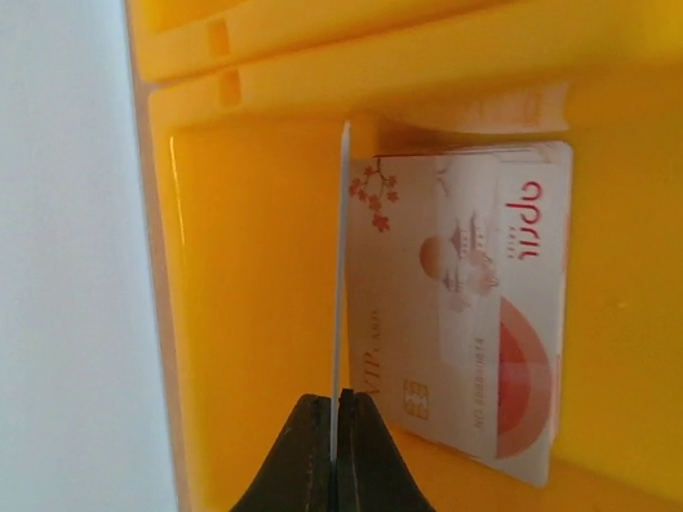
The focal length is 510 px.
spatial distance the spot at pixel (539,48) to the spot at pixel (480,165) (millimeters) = 69
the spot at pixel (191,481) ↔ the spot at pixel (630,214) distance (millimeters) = 133
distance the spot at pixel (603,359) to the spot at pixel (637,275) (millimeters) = 24
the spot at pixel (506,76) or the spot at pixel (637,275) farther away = spot at pixel (637,275)
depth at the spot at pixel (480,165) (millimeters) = 128
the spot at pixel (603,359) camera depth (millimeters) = 134
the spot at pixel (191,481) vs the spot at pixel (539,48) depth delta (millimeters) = 77
